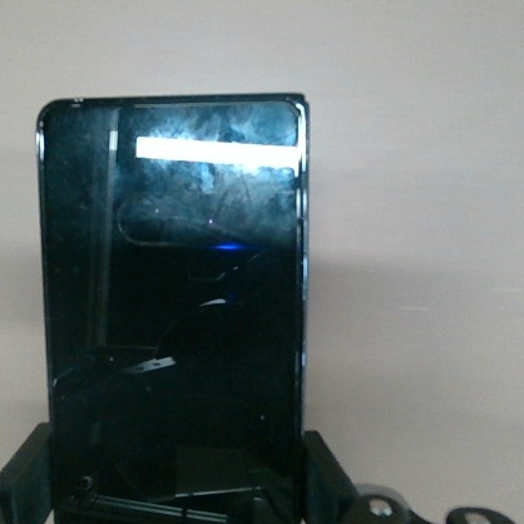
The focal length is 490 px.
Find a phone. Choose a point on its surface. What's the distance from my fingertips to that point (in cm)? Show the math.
Where the fingertips would meet: pixel (184, 444), depth ≈ 16.4 cm
Phone: pixel (176, 196), depth ≈ 12.3 cm
Forward = object depth − fingertip depth = 12.3 − 16.4 = -4.1 cm
Right of the fingertips ≈ 0.1 cm
Down from the fingertips ≈ -7.8 cm
Total distance = √(forward² + right² + down²) = √((-4.1)² + 0.1² + (-7.8)²) = 8.8 cm
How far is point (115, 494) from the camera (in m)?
0.134
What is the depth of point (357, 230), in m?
0.191
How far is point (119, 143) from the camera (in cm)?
12.3
